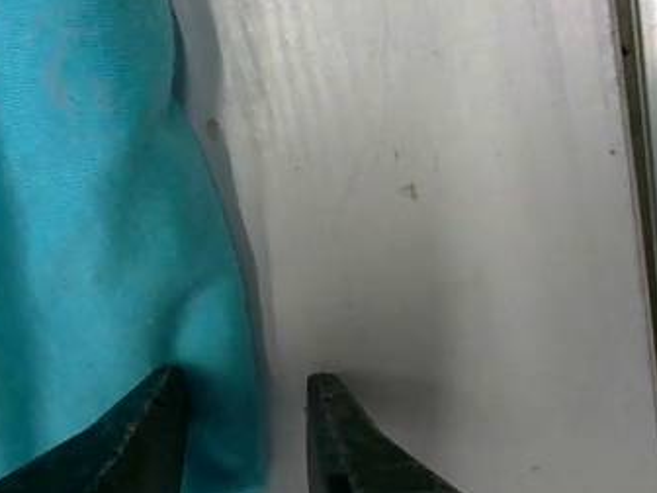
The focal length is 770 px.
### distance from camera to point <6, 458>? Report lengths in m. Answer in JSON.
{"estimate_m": 0.141}

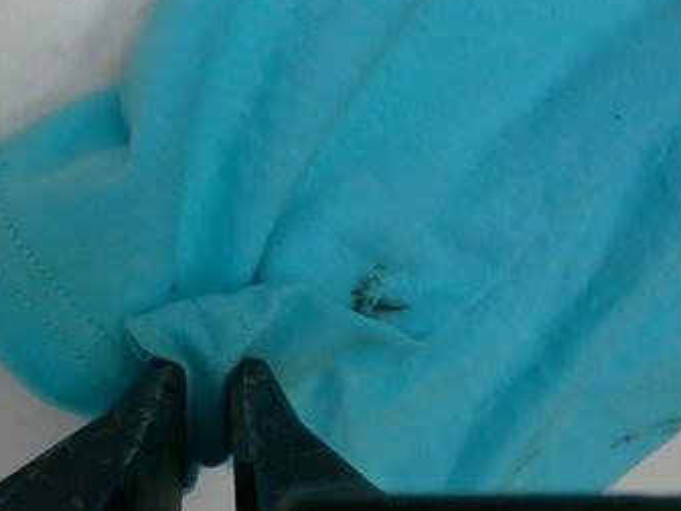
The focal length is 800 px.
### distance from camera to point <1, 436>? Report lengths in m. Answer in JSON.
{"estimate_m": 0.174}

